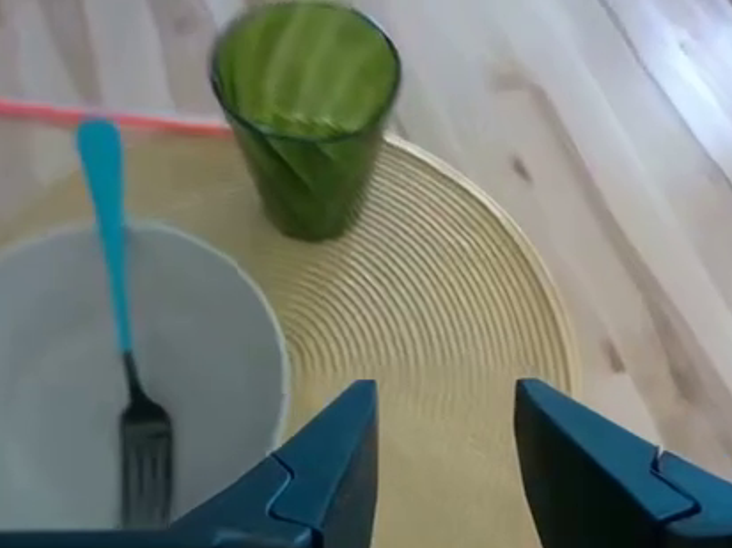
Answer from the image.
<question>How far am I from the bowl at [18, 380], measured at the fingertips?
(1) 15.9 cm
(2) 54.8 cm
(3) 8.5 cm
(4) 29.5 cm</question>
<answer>(4)</answer>
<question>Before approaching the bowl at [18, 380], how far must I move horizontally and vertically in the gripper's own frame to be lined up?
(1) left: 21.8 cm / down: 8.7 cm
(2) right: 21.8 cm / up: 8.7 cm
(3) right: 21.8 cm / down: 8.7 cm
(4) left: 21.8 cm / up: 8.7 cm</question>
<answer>(1)</answer>
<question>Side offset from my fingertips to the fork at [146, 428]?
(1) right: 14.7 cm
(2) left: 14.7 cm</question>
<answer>(2)</answer>
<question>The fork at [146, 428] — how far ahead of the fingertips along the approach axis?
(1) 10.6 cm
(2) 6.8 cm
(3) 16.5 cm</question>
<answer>(3)</answer>
